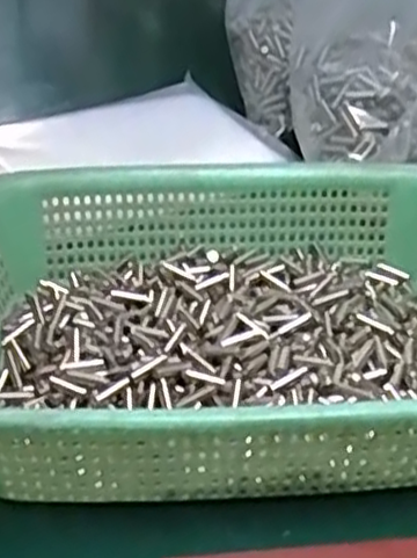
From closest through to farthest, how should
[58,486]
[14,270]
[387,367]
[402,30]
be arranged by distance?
1. [58,486]
2. [387,367]
3. [14,270]
4. [402,30]

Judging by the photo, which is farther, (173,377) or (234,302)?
(234,302)

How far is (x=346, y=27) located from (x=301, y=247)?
0.209 meters

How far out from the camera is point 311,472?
32.8 centimetres

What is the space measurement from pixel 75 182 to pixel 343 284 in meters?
0.165

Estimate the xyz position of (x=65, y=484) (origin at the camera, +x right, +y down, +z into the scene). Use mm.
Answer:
(-59, 86, 325)

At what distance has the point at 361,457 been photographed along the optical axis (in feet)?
1.057

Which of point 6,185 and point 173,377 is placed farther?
point 6,185

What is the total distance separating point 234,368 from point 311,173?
0.471ft

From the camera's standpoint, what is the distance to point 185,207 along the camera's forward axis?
477mm

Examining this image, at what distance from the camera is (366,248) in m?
0.490

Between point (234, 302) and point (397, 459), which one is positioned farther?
point (234, 302)

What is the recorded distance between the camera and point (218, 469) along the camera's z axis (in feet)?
1.063

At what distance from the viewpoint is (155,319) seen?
42.0 cm

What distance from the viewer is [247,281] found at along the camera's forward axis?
45.8 centimetres

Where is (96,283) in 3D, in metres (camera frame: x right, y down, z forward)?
(-0.062, 0.003, 0.436)

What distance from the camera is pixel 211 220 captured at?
1.576 feet

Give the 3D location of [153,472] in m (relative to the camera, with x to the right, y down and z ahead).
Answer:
(-0.023, 0.080, 0.320)

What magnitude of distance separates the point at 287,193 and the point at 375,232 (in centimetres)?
6.1

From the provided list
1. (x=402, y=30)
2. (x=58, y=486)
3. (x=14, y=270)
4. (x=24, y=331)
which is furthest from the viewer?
(x=402, y=30)

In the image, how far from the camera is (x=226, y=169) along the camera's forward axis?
466mm

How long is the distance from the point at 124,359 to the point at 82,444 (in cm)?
8.6

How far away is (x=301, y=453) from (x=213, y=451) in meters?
0.036
